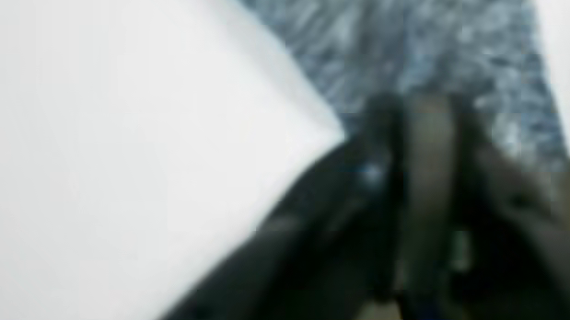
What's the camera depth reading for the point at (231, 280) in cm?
7.3 cm
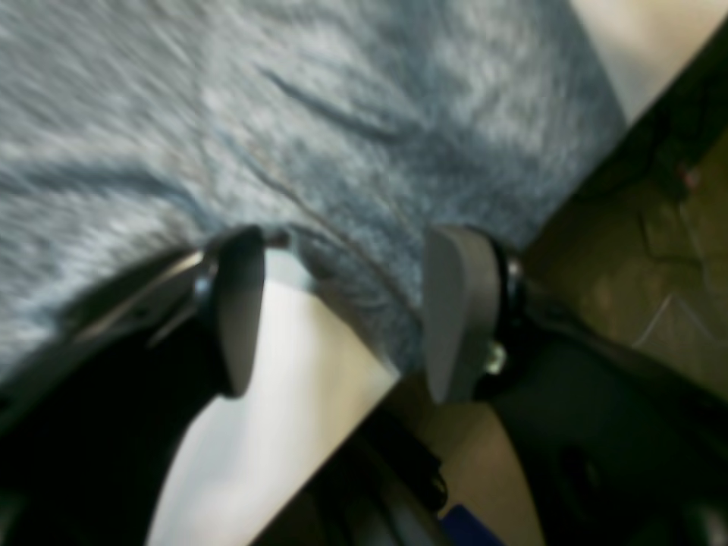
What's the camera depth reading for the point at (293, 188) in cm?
14.5 cm
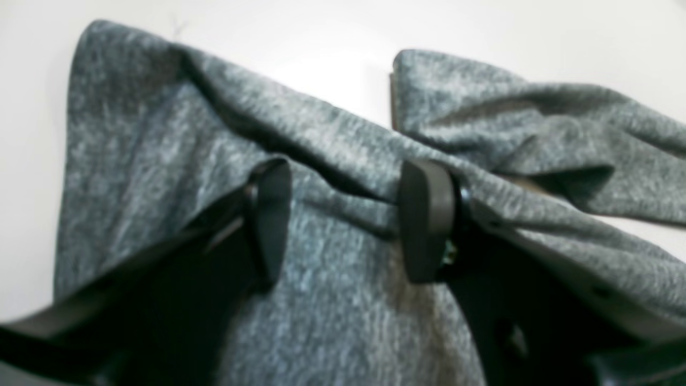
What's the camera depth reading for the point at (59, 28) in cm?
13.2 cm
